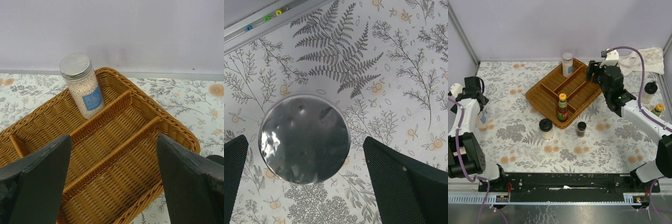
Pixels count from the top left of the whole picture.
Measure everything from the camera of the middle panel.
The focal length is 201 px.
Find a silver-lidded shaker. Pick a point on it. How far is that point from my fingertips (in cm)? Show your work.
Where the fingertips would meet: pixel (306, 139), depth ≈ 14.9 cm
Silver-lidded shaker: pixel (304, 137), depth ≈ 12.0 cm
Ahead = object depth - fingertip depth = 12.0 - 14.9 = -2.9 cm
Right of the fingertips ≈ -0.1 cm
Down from the fingertips ≈ -0.5 cm
Total distance = sqrt(ahead^2 + right^2 + down^2) = sqrt((-2.9)^2 + (-0.1)^2 + (-0.5)^2) = 2.9 cm
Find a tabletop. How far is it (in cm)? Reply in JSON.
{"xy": [413, 70], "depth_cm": 26.3}
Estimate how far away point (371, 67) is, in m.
0.262
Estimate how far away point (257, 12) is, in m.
0.298
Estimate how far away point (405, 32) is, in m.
0.257
